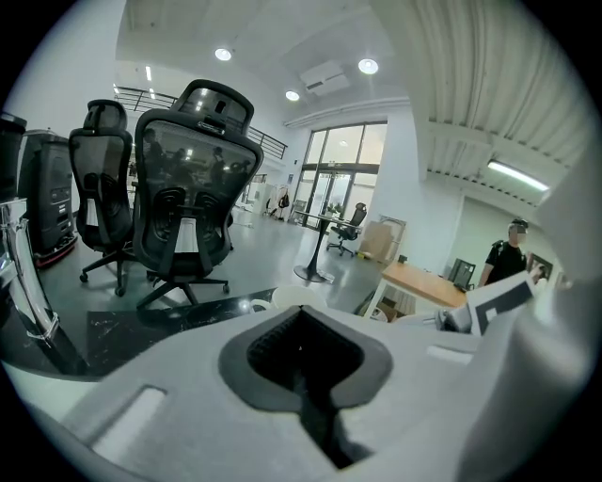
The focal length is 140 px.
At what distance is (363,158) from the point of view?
13.111 ft

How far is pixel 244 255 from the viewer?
5.767 ft

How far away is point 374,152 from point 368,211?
2013 millimetres

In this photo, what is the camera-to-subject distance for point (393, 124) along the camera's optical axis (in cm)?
301.0

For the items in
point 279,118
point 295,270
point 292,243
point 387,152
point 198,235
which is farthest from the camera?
point 279,118

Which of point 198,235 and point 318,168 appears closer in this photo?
point 198,235

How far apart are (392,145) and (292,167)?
3.810m

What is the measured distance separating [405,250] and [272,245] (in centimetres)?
316.4

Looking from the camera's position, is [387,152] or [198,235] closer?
[198,235]

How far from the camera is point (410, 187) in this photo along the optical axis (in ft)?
9.672

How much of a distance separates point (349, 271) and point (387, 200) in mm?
2393

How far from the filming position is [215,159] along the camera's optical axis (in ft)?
1.506

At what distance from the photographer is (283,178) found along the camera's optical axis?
563.2 centimetres

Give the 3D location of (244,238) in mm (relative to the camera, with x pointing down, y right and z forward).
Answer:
(-2, -1001, 2403)

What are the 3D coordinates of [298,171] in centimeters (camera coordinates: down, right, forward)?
(-277.4, -9.4, 555.4)

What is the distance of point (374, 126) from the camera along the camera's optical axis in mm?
3667

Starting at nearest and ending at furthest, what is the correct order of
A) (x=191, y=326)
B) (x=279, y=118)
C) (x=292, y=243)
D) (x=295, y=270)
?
(x=191, y=326) < (x=295, y=270) < (x=292, y=243) < (x=279, y=118)

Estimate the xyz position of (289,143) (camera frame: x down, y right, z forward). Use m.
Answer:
(-4.073, -0.499, 5.401)

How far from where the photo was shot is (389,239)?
3199 mm

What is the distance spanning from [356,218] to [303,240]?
4.252 feet

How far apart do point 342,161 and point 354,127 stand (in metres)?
1.406

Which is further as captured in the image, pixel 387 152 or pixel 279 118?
pixel 279 118

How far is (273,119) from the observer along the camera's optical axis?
453.7cm
